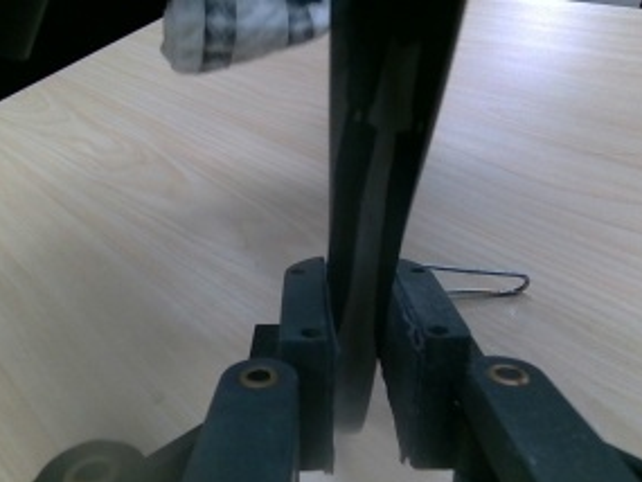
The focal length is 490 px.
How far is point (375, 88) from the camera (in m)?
0.062
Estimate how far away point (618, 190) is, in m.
0.254
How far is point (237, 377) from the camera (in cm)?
7.1
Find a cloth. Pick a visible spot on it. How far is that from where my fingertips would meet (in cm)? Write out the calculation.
Where the fingertips would meet: pixel (348, 298), depth ~ 11.2 cm
Cloth: pixel (221, 32), depth ~ 20.3 cm
Ahead = object depth - fingertip depth = 20.3 - 11.2 = 9.1 cm
Right of the fingertips ~ -4.5 cm
Down from the fingertips ~ -10.5 cm
Straight-line distance = sqrt(ahead**2 + right**2 + down**2) = sqrt(9.1**2 + (-4.5)**2 + (-10.5)**2) = 14.6 cm
